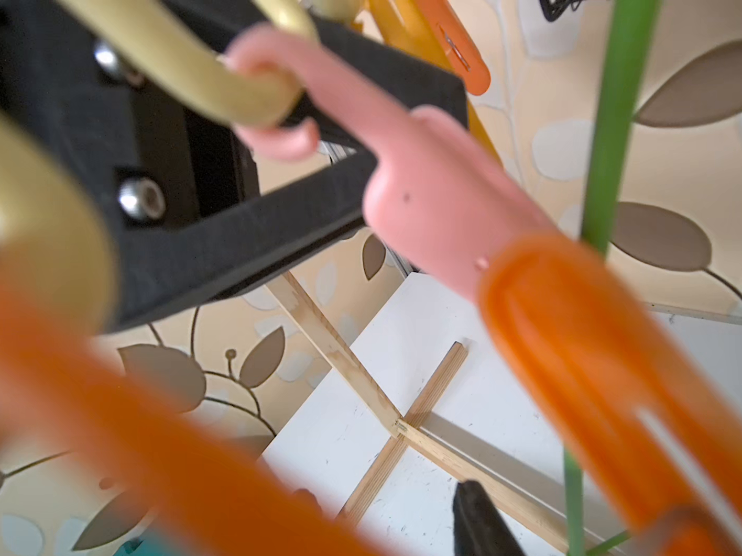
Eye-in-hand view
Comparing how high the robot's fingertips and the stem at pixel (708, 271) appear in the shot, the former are lower.
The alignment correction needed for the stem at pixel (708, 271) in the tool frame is 303mm right and 30mm down.
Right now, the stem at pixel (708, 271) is 391mm from the gripper tips.
